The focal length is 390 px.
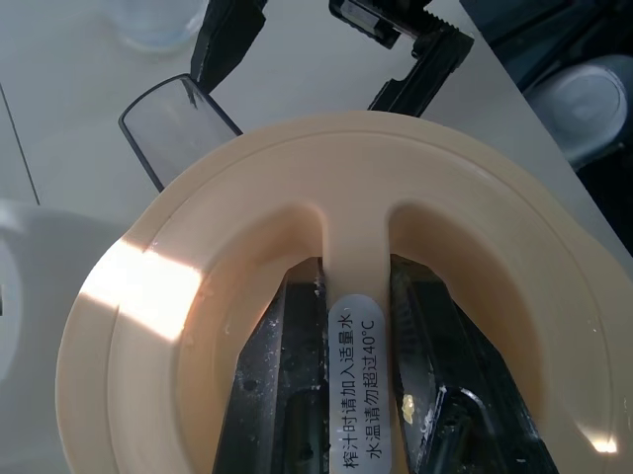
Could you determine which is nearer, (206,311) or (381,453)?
(381,453)

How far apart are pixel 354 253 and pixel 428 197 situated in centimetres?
2.5

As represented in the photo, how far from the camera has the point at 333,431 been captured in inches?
2.80

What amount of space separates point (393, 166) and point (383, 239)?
0.02m

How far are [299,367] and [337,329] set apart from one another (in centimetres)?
2.0

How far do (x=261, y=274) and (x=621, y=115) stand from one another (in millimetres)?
399

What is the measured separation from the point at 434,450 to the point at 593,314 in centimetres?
5.4

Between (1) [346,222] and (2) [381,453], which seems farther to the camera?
(1) [346,222]

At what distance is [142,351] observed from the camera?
0.09 m

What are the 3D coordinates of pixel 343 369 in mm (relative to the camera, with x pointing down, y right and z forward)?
(25, 5, 75)

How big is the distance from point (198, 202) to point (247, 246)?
0.055 feet

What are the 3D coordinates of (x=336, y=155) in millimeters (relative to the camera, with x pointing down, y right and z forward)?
(-22, 6, 103)

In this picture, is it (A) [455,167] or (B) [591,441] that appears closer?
(B) [591,441]

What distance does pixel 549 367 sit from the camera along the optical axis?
8.3 cm

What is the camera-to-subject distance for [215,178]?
0.336 feet

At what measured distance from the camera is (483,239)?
9.5 centimetres

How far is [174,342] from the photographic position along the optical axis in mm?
88

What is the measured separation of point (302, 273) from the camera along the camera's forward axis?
8.8 centimetres

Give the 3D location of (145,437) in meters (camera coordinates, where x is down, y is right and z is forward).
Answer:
(0.042, -0.036, 0.082)

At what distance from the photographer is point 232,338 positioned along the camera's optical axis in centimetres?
10.6

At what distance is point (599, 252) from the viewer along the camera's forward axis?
0.300 ft
